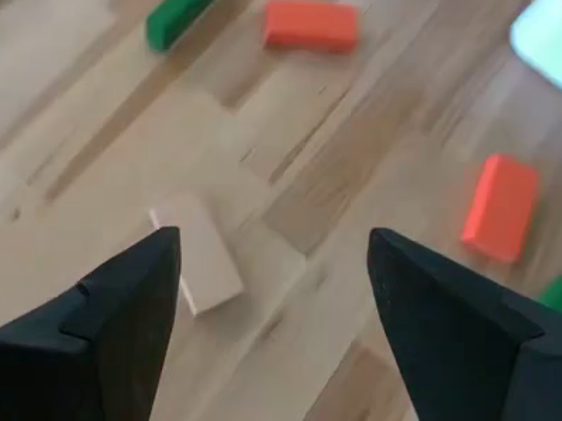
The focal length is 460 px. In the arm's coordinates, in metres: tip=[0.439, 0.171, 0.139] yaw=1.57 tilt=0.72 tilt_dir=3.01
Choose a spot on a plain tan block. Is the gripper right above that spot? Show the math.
Plain tan block: pixel (211, 285)
Spot straight below the gripper: (229, 303)
Offset right in the image ≈ -0.010 m
Offset up in the image ≈ 0.010 m
Image right, in the arm's axes = (cos(yaw), sin(yaw)) = (cos(1.57), sin(1.57)) = (0.001, 1.000)
Image up, in the arm's axes = (-sin(yaw), cos(yaw)) = (-1.000, 0.001)
Move = offset right * image right + offset up * image up = -0.010 * (0.001, 1.000) + 0.010 * (-1.000, 0.001) = (-0.010, -0.010) m
Goal = tip + move = (0.439, 0.171) + (-0.010, -0.010) = (0.429, 0.161) m
Length of the move = sqrt((-0.010)^2 + (-0.010)^2) = 0.014 m
Lined up (within 0.02 m)? 0.014 < 0.02, so yes
